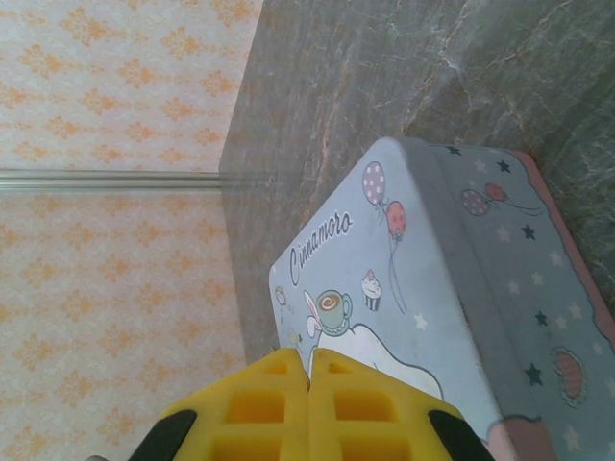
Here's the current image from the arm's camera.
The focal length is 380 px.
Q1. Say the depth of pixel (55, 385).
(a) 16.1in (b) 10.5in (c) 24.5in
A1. c

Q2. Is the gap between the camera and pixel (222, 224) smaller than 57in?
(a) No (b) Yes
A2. b

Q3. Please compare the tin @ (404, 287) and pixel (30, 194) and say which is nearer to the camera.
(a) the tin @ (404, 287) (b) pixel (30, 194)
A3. a

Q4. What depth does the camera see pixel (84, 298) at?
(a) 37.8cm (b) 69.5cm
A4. b

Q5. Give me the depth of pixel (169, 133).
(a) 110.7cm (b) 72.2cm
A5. b

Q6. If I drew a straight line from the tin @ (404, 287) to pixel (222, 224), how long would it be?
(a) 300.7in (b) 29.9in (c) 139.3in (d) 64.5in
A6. b

